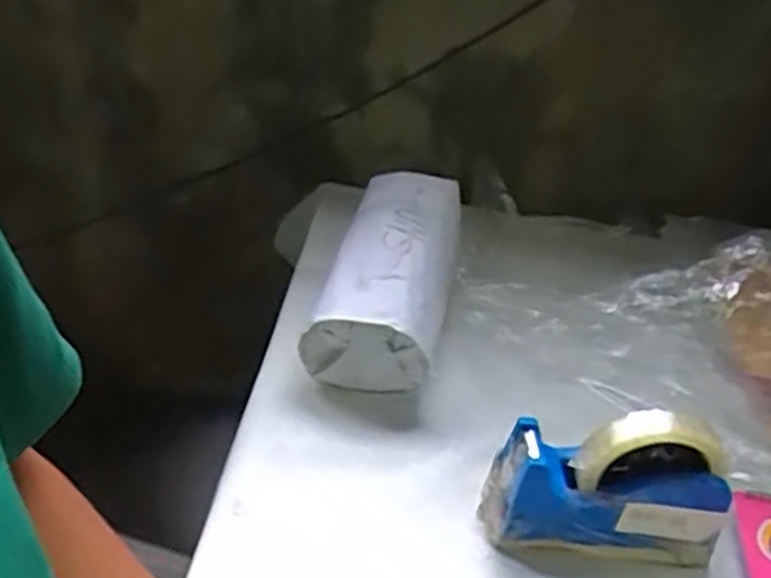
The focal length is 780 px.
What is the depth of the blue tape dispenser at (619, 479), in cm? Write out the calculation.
Endpoints: (487, 474), (732, 496)
Actual size ≈ 17.3 cm
Size in the image = √((732 − 487)² + (496 − 474)²) = 246 px
Distance from the camera = focal length × actual size ÷ size in the image = 780 × 17.3 ÷ 246 = 54.9 cm
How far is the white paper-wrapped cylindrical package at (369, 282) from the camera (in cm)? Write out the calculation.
Endpoints: (417, 172), (354, 388)
Actual size ≈ 21.6 cm
Size in the image = √((417 − 354)² + (388 − 172)²) = 225 px
Distance from the camera = focal length × actual size ÷ size in the image = 780 × 21.6 ÷ 225 = 74.9 cm
